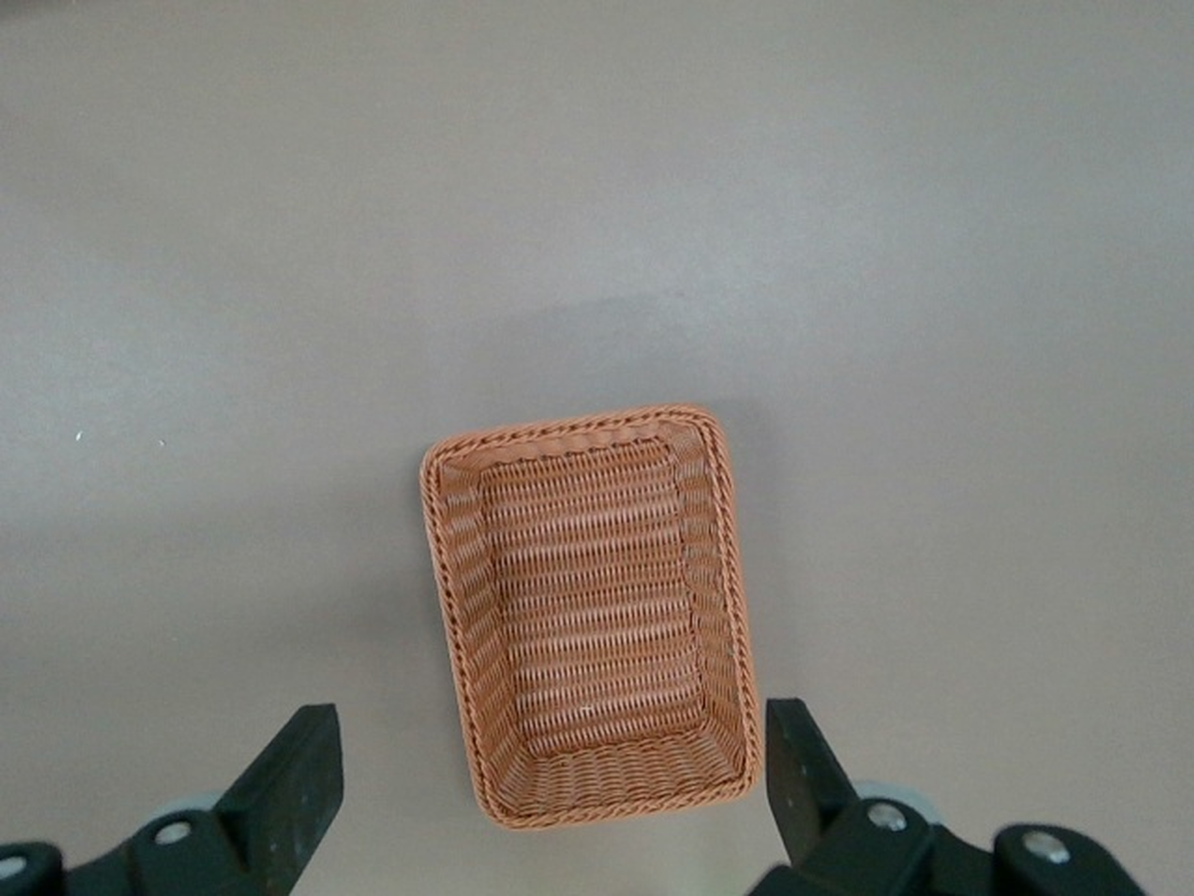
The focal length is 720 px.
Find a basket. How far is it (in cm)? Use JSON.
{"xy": [583, 540], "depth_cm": 62.3}
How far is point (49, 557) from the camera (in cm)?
62.3
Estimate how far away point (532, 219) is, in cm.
59.8
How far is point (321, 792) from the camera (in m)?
0.14
